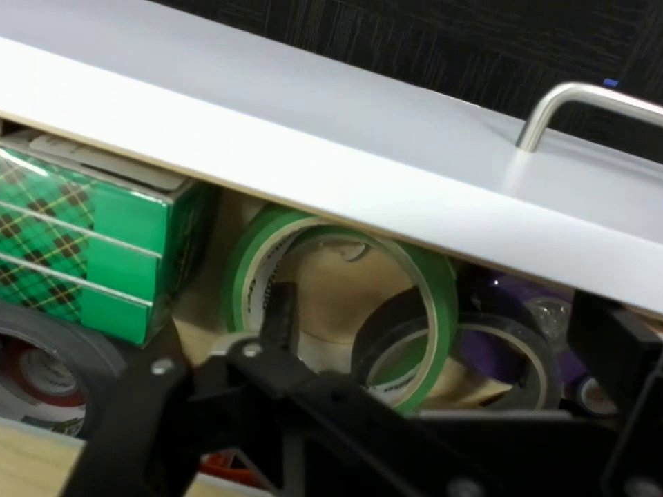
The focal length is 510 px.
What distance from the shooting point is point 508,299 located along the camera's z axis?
22.2cm

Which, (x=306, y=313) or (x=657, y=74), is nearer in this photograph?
(x=306, y=313)

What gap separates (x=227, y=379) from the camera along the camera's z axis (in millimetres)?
111

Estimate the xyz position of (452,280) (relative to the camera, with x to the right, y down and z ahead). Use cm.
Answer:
(4.8, 1.3, 19.9)

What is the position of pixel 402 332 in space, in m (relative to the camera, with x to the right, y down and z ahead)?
(0.030, 0.036, 0.215)

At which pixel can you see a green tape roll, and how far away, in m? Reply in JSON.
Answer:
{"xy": [445, 310], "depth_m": 0.194}

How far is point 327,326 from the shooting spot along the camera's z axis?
0.281 metres

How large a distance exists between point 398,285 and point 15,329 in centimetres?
18.5

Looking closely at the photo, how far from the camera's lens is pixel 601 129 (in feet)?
2.994

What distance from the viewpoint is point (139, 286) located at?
201 millimetres

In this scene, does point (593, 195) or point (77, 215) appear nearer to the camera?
point (593, 195)

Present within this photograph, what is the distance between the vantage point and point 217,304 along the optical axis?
0.282 metres

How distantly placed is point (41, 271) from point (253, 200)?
0.095m

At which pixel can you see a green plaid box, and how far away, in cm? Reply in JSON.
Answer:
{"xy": [75, 235], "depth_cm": 19.3}

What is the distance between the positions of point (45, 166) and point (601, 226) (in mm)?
182

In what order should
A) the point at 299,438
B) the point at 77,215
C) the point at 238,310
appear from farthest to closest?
the point at 238,310
the point at 77,215
the point at 299,438

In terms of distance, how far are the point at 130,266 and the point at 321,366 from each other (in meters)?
0.119

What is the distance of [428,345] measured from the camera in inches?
7.77

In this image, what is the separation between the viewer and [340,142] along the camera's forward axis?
0.440ft
